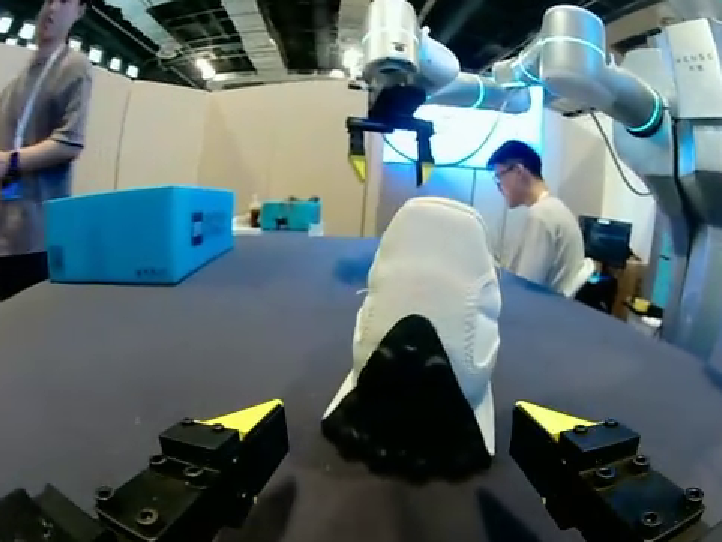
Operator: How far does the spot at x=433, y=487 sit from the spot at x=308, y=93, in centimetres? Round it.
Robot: 266
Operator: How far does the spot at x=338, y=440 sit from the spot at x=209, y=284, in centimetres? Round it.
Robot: 35
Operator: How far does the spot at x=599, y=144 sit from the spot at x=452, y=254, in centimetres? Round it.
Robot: 336
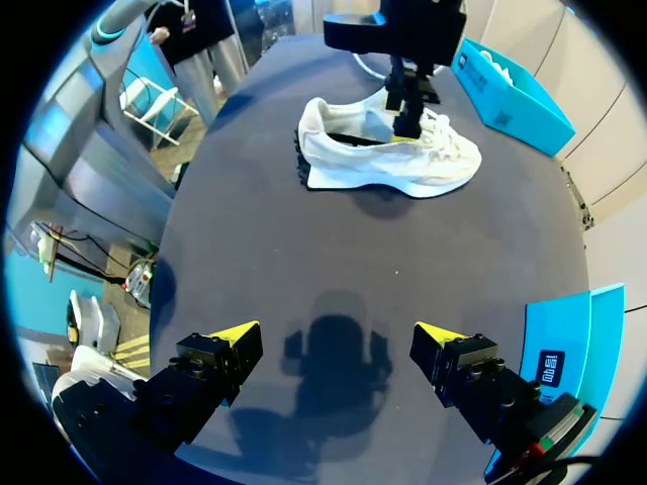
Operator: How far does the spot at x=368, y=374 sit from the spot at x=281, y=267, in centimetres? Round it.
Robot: 18
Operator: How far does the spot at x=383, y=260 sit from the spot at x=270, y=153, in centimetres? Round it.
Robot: 26
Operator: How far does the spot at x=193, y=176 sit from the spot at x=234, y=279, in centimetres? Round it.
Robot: 23
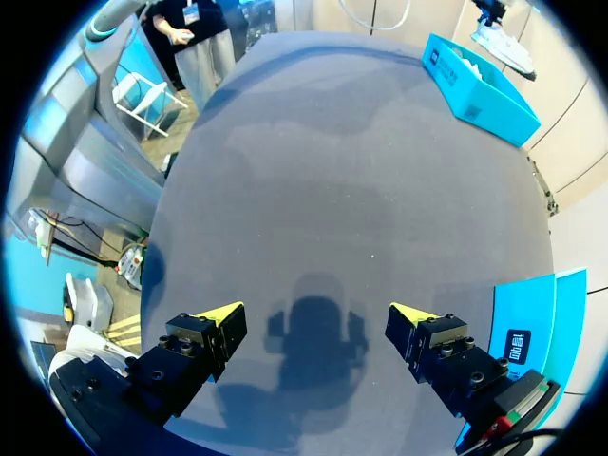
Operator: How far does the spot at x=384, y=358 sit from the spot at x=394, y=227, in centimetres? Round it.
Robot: 19
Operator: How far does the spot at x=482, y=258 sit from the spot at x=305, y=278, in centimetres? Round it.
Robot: 30
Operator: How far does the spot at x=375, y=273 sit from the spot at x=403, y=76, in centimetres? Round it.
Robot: 55
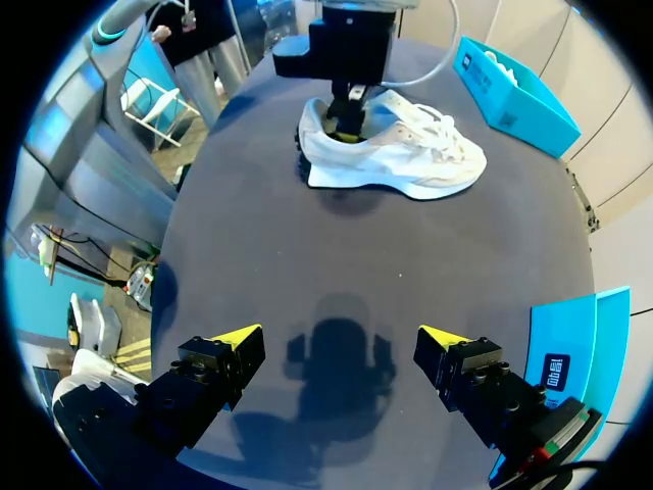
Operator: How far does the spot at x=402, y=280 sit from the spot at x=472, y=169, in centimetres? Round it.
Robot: 19
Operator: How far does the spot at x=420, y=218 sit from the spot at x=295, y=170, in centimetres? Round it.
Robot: 21
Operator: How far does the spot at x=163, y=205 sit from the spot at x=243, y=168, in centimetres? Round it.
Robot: 45
